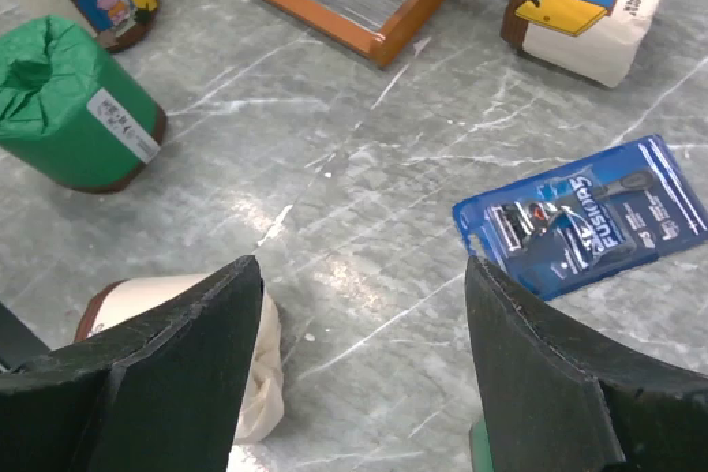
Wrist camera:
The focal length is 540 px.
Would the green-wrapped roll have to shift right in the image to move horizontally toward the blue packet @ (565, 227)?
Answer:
yes
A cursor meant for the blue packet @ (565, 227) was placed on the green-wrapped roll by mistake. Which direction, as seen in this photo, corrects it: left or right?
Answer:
right
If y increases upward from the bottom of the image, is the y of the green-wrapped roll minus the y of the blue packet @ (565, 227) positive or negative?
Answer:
positive
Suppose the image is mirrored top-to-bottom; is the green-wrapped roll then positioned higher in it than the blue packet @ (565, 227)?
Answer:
no
